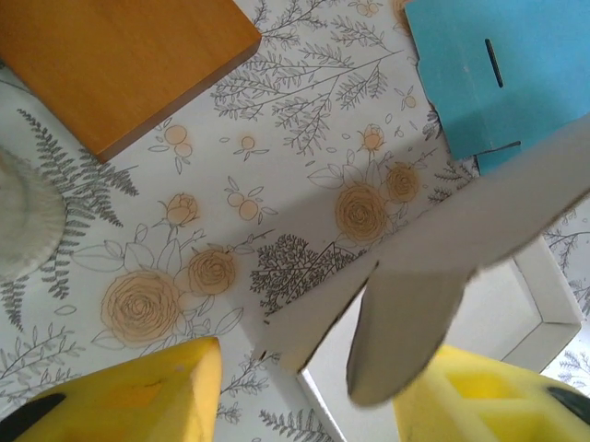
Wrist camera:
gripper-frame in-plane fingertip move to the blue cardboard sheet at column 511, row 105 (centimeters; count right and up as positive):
[16, 3]
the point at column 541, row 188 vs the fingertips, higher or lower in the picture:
higher
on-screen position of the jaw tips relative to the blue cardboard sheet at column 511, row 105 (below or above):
below
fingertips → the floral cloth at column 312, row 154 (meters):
0.17
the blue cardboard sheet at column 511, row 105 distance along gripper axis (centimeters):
22
